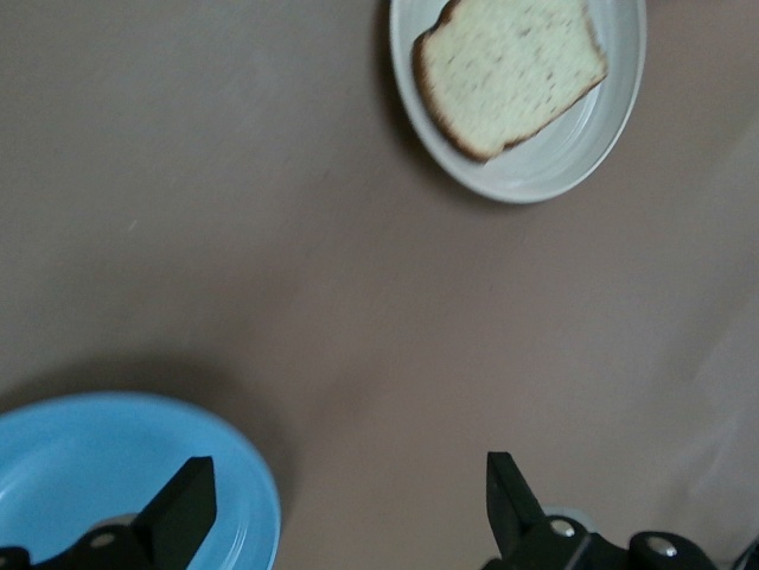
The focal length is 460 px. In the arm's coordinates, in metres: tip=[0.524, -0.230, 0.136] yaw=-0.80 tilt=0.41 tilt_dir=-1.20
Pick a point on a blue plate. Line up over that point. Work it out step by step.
Blue plate: pixel (84, 464)
Going straight down, the gripper lands at: (282, 338)
Error right in the picture ≈ -0.117 m
Error up in the picture ≈ -0.054 m
Picture right, in the arm's axes = (cos(yaw), sin(yaw)) = (cos(-0.80), sin(-0.80)) = (0.697, -0.717)
Picture up, in the arm's axes = (-sin(yaw), cos(yaw)) = (0.717, 0.697)
Move = error right · picture right + error up · picture up = -0.117 · (0.697, -0.717) + (-0.054) · (0.717, 0.697) = (-0.120, 0.046) m
New position = tip + move = (0.524, -0.230) + (-0.120, 0.046) = (0.404, -0.184) m
Length of the move = √((-0.120)² + 0.046²) = 0.129 m
Lined up before moving (within 0.02 m)? 0.129 ≥ 0.02, so no
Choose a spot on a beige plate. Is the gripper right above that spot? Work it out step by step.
Beige plate: pixel (557, 156)
Going straight down, the gripper lands at: (282, 338)
Error right in the picture ≈ 0.208 m
Error up in the picture ≈ 0.112 m
Picture right, in the arm's axes = (cos(yaw), sin(yaw)) = (cos(-0.80), sin(-0.80)) = (0.697, -0.717)
Picture up, in the arm's axes = (-sin(yaw), cos(yaw)) = (0.717, 0.697)
Move = error right · picture right + error up · picture up = 0.208 · (0.697, -0.717) + 0.112 · (0.717, 0.697) = (0.225, -0.071) m
New position = tip + move = (0.524, -0.230) + (0.225, -0.071) = (0.749, -0.301) m
Length of the move = √(0.225² + (-0.071)²) = 0.236 m
Lined up (within 0.02 m)? 0.236 ≥ 0.02, so no
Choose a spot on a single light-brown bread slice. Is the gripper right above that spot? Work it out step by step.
Single light-brown bread slice: pixel (509, 67)
Going straight down, the gripper lands at: (282, 338)
Error right in the picture ≈ 0.159 m
Error up in the picture ≈ 0.168 m
Picture right, in the arm's axes = (cos(yaw), sin(yaw)) = (cos(-0.80), sin(-0.80)) = (0.697, -0.717)
Picture up, in the arm's axes = (-sin(yaw), cos(yaw)) = (0.717, 0.697)
Move = error right · picture right + error up · picture up = 0.159 · (0.697, -0.717) + 0.168 · (0.717, 0.697) = (0.231, 0.003) m
New position = tip + move = (0.524, -0.230) + (0.231, 0.003) = (0.755, -0.227) m
Length of the move = √(0.231² + 0.003²) = 0.231 m
Lined up (within 0.02 m)? 0.231 ≥ 0.02, so no
